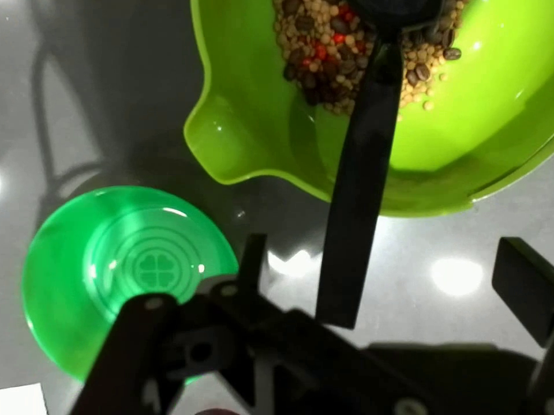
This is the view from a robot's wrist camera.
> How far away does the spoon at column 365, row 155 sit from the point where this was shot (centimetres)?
Estimated at 15.9 centimetres.
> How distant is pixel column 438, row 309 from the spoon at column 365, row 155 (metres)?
It's about 0.171 metres.
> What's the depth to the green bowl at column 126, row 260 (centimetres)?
It's about 28.0 centimetres away.
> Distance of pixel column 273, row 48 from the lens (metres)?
Depth: 0.249 metres.
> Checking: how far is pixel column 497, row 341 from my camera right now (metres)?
Its depth is about 0.284 metres.
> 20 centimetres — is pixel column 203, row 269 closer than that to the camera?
no
